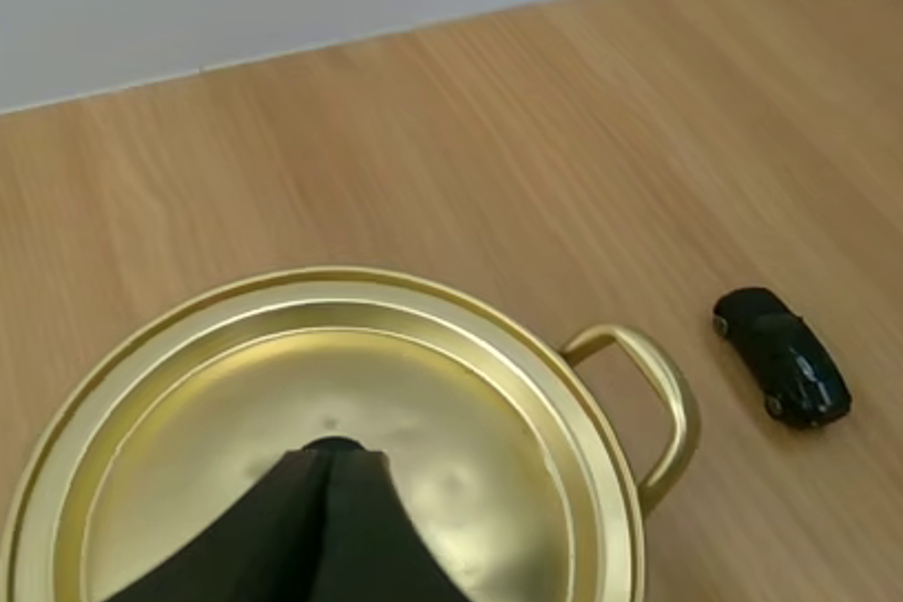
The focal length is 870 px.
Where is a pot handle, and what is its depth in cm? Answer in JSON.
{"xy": [660, 370], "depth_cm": 24.7}
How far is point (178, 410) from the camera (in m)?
0.258
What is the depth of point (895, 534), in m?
0.319
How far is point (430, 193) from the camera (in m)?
0.412
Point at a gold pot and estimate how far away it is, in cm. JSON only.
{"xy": [523, 499], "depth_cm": 24.5}
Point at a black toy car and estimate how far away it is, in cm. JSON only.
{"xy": [793, 366], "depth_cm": 33.9}
